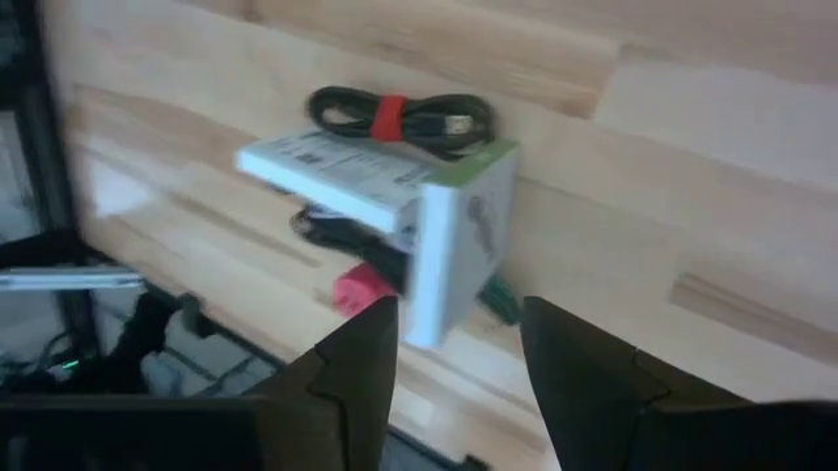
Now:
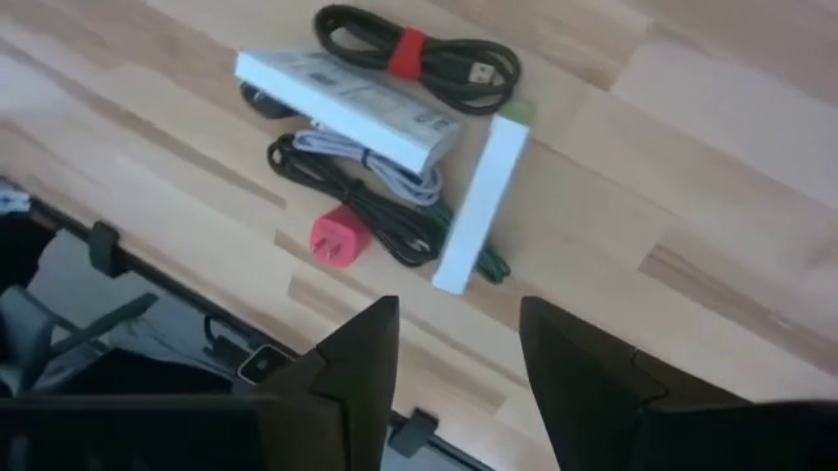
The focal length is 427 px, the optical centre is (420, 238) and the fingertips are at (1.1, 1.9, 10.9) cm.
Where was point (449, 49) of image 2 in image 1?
[424, 107]
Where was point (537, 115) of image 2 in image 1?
[523, 153]
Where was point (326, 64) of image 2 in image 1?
[318, 142]
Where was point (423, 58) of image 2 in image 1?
[402, 120]
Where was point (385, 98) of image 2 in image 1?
[367, 165]
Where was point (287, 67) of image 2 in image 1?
[278, 154]
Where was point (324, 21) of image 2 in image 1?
[315, 103]
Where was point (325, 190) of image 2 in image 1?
[346, 250]
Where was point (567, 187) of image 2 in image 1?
[568, 221]
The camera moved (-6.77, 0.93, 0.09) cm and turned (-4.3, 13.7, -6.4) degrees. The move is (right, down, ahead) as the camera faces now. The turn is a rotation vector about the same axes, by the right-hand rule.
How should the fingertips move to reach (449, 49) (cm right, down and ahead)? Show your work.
Match in image 1: (424, 107)
Lens distortion: small
With the camera's turn undone = (424, 107) rotated by (4.3, -13.7, 6.4) degrees = (336, 63)
Parallax in x = 336 − 449 = -113 px
Pixels from centre = 336 − 420 = -84 px
Depth = (focal length × move right − pixels from centre × move ahead) ÷ parallax = (427 × (-6.77) − (-84) × 0.09) ÷ (-113) = (-2890.79 − (-7.56)) ÷ (-113) = -2883.23 ÷ (-113) = 25.5 cm
Right of the camera = (x − centre x) × depth ÷ focal length = (449 − 420) × 25.5 ÷ 427 = 1.7 cm
Down from the camera = (y − centre y) × depth ÷ focal length = (49 − 238) × 25.5 ÷ 427 = -11.3 cm
From the fingertips = (right, down, depth) − fingertips = (1.7, -11.3, 25.5) − (1.1, 1.9, 10.9) = (0.6, -13.2, 14.6) cm
Between the fingers? no
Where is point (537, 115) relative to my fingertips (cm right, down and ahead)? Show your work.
Match in image 1: (523, 153)
Lens distortion: small
With the camera's turn undone = (523, 153) rotated by (4.3, -13.7, 6.4) degrees = (430, 128)
Parallax in x = 430 − 537 = -107 px
Pixels from centre = 430 − 420 = 10 px
Depth = (focal length × move right − pixels from centre × move ahead) ÷ parallax = (427 × (-6.77) − 10 × 0.09) ÷ (-107) = (-2890.79 − 0.9) ÷ (-107) = -2891.69 ÷ (-107) = 27.0 cm
Right of the camera = (x − centre x) × depth ÷ focal length = (537 − 420) × 27.0 ÷ 427 = 7.4 cm
Down from the camera = (y − centre y) × depth ÷ focal length = (115 − 238) × 27.0 ÷ 427 = -7.8 cm
From the fingertips = (right, down, depth) − fingertips = (7.4, -7.8, 27.0) − (1.1, 1.9, 10.9) = (6.3, -9.7, 16.1) cm
Between the fingers? no
